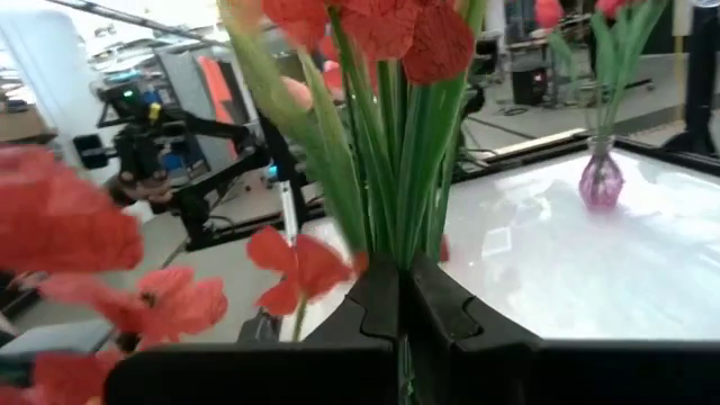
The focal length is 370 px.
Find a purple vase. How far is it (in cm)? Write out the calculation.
Pixel: (601, 180)
Opposite edges: (601, 137), (601, 209)
Size in pixels = 209 - 137 = 72 px
Real size ≈ 11.4 cm
Distance from the camera = focal length * real size / size in pixels = 370 * 11.4 / 72 = 58.6 cm
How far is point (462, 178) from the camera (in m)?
0.852
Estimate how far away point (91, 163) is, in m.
0.666
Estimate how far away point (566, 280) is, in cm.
46.0
